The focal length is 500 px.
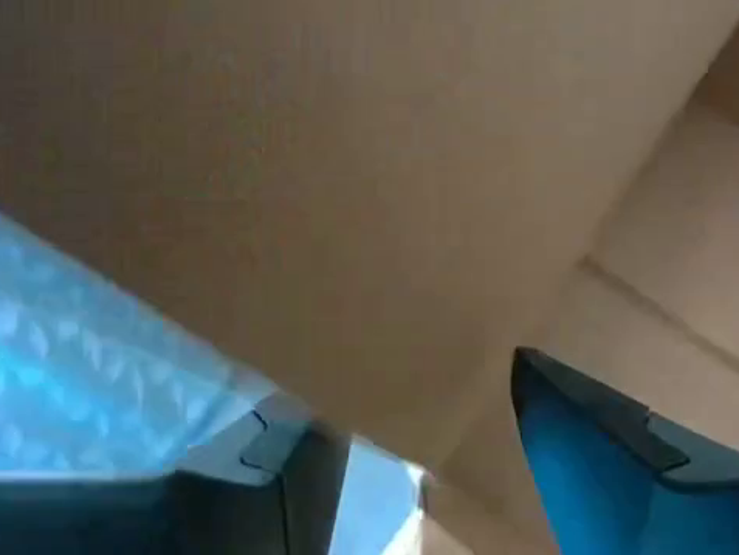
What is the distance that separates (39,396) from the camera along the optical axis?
124.2 cm

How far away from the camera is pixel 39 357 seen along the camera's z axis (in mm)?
1203

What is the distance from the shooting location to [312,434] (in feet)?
0.23

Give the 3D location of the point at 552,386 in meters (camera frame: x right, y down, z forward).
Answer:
(0.030, 0.018, 0.082)

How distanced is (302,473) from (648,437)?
0.04 metres

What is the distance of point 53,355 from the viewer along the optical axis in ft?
3.98

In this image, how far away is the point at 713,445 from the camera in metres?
0.06

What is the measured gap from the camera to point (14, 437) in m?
1.26

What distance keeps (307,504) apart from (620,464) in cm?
4.0

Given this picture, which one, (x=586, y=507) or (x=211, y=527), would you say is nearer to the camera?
(x=211, y=527)

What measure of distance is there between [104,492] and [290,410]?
0.134ft

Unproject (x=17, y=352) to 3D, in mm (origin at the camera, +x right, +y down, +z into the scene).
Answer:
(-810, 174, 1178)

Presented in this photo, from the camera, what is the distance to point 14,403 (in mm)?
1226

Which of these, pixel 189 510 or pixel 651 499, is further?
pixel 651 499

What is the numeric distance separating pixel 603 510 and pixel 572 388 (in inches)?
0.78

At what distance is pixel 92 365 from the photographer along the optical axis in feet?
4.15

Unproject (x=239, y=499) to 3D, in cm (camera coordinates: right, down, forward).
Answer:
(-1.0, 1.7, 3.9)

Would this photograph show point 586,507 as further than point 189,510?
Yes

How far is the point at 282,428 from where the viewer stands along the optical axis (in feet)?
0.23

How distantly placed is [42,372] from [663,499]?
143.7 centimetres
